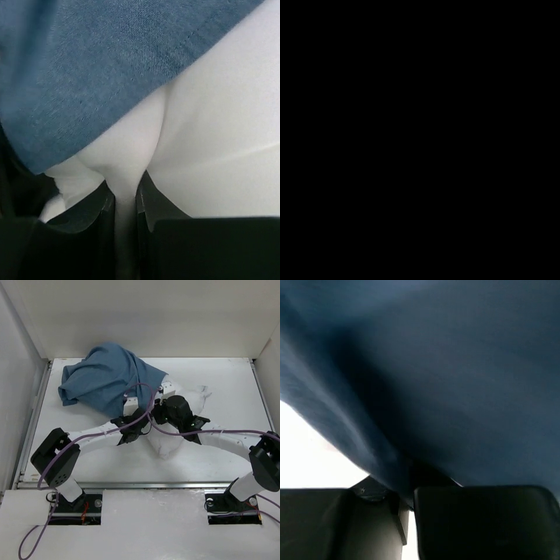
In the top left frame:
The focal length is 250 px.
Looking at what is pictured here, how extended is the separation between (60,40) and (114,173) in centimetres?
7.4

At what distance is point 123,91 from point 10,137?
66 mm

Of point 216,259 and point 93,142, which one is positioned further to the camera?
point 93,142

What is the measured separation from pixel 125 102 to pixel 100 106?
1.3 centimetres

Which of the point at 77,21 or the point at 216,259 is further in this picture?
the point at 77,21

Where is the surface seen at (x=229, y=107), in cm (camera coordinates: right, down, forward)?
(4.7, -1.7, 13.2)

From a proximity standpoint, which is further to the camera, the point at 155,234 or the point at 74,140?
the point at 74,140

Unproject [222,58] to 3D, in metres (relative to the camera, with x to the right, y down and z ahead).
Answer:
(0.043, -0.042, 0.130)

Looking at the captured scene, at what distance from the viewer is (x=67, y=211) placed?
0.084m

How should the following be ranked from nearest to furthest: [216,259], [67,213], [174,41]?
[216,259]
[67,213]
[174,41]

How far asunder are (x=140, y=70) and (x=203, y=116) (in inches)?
1.59

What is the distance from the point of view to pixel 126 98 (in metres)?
0.126

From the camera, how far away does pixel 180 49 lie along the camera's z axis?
0.404ft

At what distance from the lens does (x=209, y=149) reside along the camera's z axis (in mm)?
135

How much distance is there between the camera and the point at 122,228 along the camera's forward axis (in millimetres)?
115

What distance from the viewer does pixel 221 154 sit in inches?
5.27

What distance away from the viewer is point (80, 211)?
8.3 cm

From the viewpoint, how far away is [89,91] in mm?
127

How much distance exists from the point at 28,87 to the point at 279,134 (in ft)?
0.436

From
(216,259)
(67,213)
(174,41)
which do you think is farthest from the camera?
(174,41)

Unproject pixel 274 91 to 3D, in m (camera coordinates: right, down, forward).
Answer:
(0.069, -0.025, 0.129)

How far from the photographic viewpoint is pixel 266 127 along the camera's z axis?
0.426 feet

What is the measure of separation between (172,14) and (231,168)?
0.273ft
